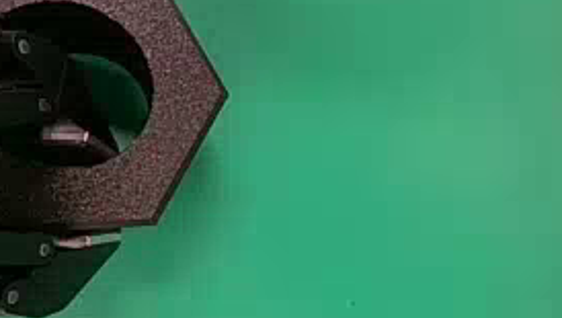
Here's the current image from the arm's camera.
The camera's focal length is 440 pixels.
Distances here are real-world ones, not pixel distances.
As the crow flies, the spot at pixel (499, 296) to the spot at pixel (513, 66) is 168 mm.
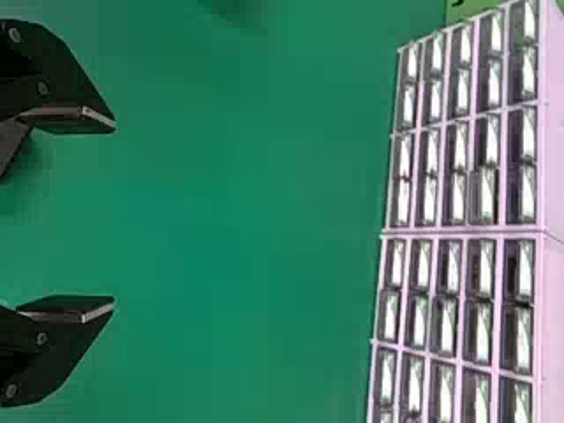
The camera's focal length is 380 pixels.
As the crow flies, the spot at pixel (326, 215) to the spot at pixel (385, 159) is 171 mm.
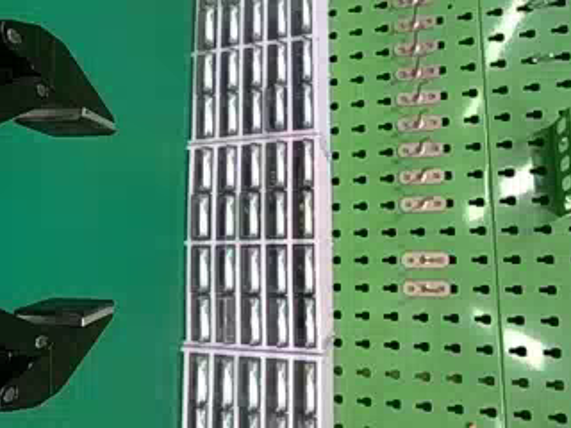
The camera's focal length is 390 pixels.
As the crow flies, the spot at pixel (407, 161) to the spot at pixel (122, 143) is 485 mm.
